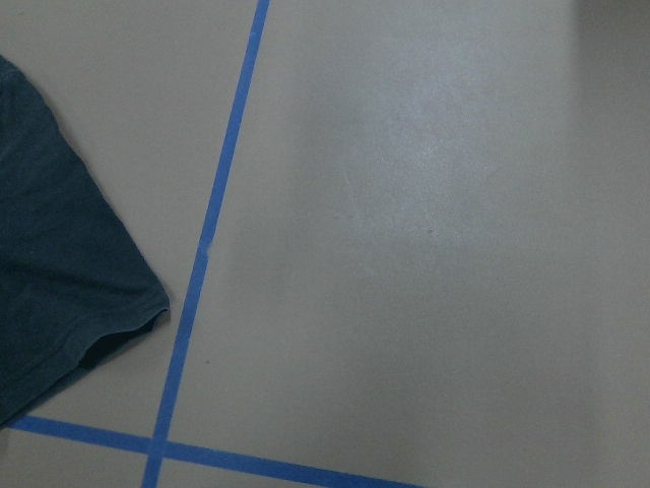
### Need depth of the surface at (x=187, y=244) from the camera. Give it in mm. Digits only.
337

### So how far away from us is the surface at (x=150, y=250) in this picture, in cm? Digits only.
33.9

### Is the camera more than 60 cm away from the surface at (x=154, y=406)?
no

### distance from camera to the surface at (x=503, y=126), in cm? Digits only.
34.1

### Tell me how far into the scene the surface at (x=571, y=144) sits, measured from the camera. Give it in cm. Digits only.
33.3

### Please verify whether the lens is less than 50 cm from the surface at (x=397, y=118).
yes

